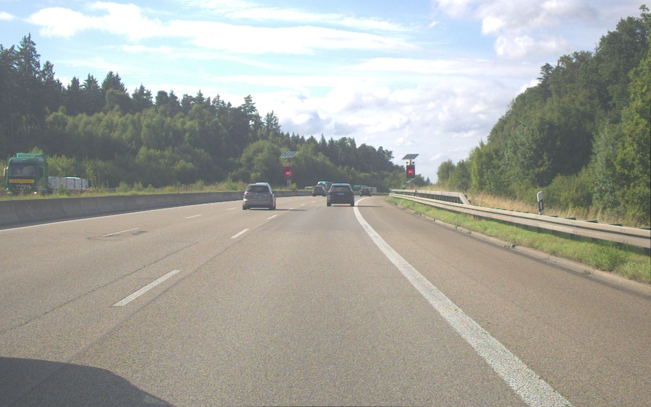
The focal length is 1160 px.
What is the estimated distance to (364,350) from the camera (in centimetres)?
1036

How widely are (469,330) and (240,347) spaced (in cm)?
253

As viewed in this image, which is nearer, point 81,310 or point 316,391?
point 316,391

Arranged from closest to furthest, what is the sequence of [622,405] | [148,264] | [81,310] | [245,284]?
1. [622,405]
2. [81,310]
3. [245,284]
4. [148,264]

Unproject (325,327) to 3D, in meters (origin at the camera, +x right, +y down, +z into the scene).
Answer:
(0.03, 1.32, 12.03)

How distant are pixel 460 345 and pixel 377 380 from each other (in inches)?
83.9

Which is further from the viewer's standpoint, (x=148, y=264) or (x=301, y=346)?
(x=148, y=264)

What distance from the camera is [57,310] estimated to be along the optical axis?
13.5 meters

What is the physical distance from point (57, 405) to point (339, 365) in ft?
8.64

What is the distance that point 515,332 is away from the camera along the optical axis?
11781mm

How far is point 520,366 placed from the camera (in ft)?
31.6

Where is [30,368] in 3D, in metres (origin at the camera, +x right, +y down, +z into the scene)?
(-2.35, 1.34, 9.31)

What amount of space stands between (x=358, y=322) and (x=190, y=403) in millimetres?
4799

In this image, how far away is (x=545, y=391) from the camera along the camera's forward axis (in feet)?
27.8

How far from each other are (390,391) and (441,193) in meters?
57.5

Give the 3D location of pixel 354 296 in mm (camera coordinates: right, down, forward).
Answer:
(411, 1265, 15287)

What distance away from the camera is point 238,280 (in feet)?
58.0

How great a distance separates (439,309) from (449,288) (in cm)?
278

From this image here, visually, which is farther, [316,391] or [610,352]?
[610,352]

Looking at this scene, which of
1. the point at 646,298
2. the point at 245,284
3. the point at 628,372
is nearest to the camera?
the point at 628,372

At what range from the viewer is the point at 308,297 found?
15102mm

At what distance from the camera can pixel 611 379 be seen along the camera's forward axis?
9.05 metres

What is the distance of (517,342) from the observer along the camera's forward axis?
36.4 ft
